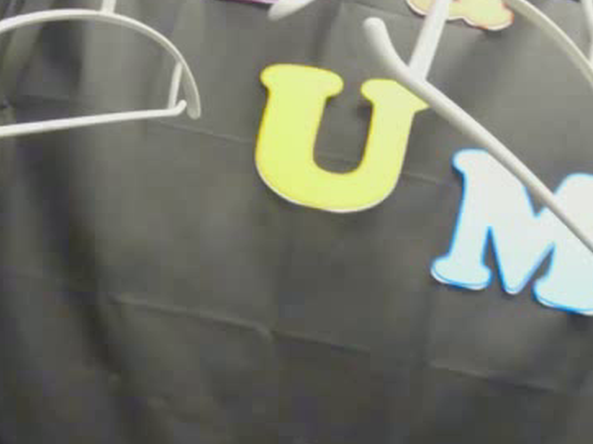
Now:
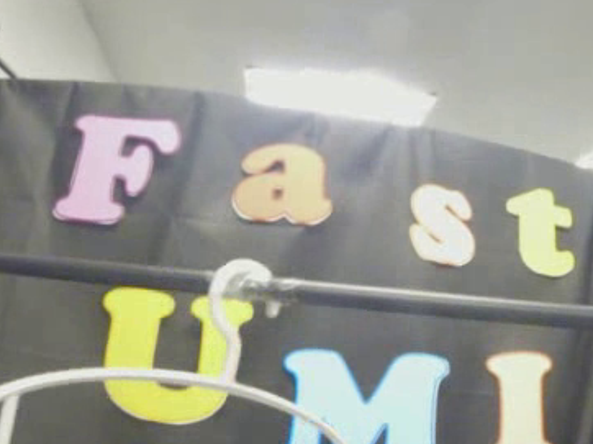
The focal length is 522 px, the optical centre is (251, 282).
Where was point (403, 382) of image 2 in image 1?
[574, 202]
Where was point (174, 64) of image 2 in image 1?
out of view
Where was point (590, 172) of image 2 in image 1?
out of view
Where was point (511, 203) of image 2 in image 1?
out of view
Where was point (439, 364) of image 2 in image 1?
out of view
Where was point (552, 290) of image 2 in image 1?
out of view
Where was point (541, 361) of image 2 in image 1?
out of view
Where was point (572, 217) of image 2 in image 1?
out of view
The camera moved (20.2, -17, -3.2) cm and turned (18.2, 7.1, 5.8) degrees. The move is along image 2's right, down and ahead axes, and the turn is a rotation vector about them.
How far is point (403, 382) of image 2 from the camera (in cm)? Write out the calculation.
In image 1: (574, 202)
Lens distortion: too large to triangulate
Estimated depth ≈ 104.9 cm
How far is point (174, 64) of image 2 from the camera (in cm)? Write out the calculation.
In image 1: out of view, so can't triangulate
Estimated depth ≈ 330.6 cm
